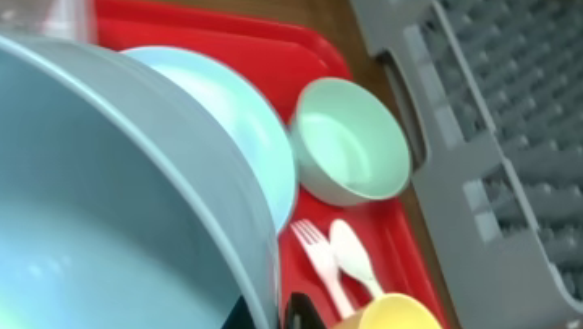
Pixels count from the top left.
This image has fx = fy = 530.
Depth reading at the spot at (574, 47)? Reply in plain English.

The z-distance from the camera to the spot at (574, 47) is 29.5 in.

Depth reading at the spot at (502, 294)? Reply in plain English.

The z-distance from the camera to the spot at (502, 294) is 17.9 in.

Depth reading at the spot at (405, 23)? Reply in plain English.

The z-distance from the camera to the spot at (405, 23) is 22.7 in.

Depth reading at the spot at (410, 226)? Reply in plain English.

The z-distance from the camera to the spot at (410, 226) is 20.2 in.

